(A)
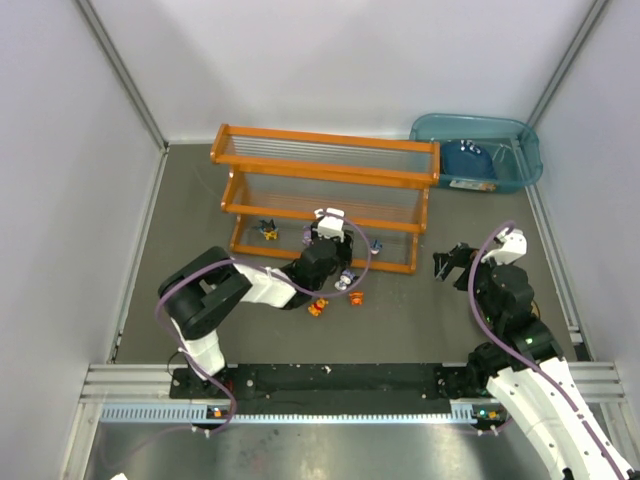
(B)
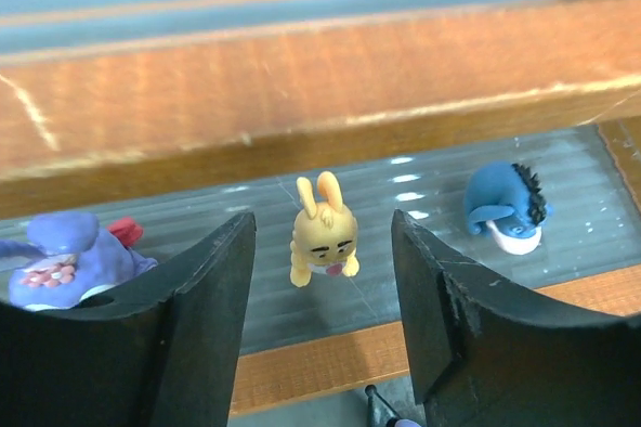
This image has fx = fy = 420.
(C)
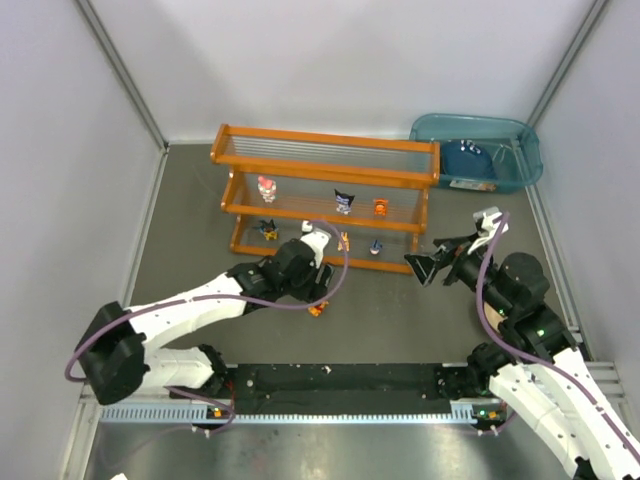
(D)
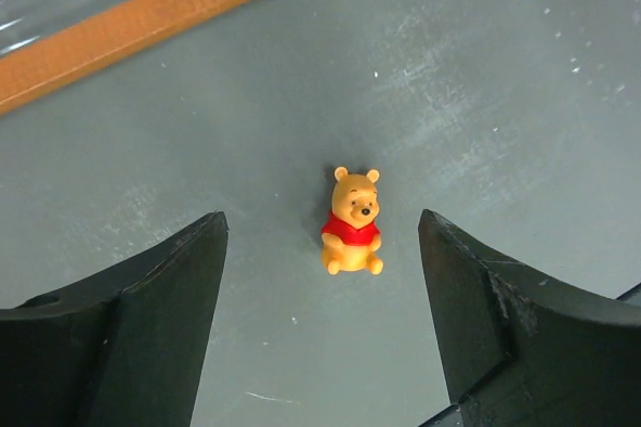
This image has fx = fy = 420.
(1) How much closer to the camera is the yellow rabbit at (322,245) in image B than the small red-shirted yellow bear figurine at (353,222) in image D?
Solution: 0.061 metres
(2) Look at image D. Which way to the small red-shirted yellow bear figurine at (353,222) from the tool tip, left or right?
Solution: Right
